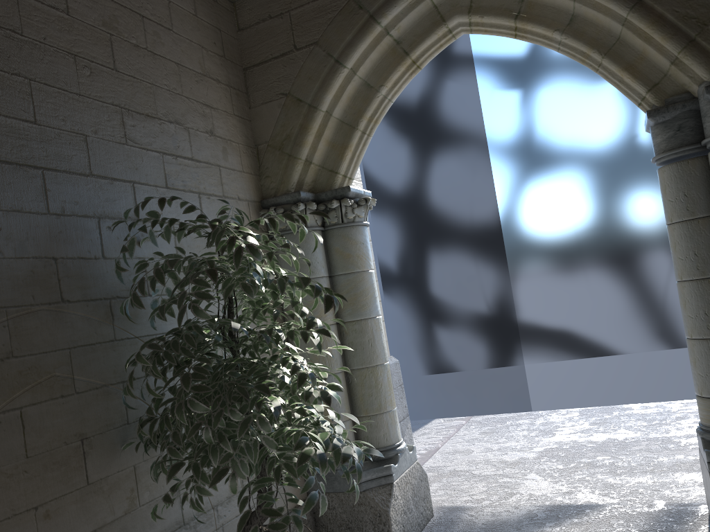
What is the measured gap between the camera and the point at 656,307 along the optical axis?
398 cm

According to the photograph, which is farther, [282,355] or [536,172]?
[536,172]

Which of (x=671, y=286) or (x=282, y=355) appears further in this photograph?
(x=671, y=286)

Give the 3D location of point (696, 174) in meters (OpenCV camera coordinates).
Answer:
(1.30, -0.46, 2.34)

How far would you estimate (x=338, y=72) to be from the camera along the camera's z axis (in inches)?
109

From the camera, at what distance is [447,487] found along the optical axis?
3.69 m

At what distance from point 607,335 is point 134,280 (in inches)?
128

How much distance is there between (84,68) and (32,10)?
0.71 feet

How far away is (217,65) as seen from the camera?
278cm

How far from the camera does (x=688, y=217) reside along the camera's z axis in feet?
7.77

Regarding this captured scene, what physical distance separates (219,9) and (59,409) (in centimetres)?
201

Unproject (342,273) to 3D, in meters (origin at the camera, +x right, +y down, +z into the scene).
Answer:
(-0.06, -0.10, 2.96)

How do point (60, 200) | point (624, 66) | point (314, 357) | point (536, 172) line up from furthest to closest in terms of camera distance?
point (536, 172)
point (314, 357)
point (624, 66)
point (60, 200)

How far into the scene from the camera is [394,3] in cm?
265

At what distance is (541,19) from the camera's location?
8.40 feet

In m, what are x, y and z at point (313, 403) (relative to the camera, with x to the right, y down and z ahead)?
(-0.14, 0.37, 2.10)

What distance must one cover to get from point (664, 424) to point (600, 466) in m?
0.99

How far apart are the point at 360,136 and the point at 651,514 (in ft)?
7.29

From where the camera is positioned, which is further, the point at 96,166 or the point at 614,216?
the point at 614,216

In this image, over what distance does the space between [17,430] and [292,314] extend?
791mm

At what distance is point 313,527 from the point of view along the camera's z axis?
2.88m

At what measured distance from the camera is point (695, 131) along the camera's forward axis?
233 centimetres

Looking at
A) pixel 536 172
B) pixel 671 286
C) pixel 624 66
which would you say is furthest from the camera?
pixel 536 172
